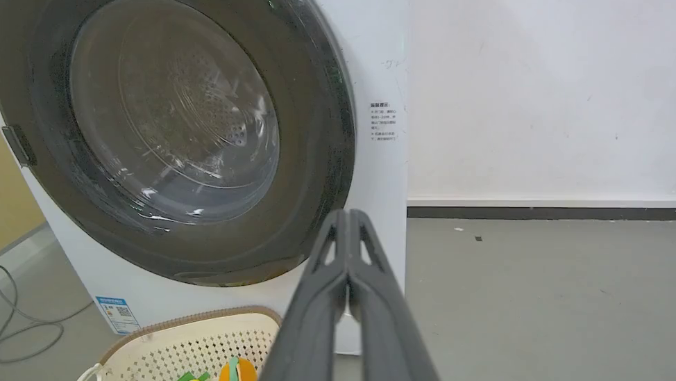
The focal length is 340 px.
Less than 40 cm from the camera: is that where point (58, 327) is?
no
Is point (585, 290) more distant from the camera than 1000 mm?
no
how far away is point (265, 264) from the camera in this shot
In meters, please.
0.496 m
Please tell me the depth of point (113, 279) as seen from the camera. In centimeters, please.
63.2 cm
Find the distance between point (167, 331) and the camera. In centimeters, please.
58.2 cm
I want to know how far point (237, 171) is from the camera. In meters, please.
0.526 m
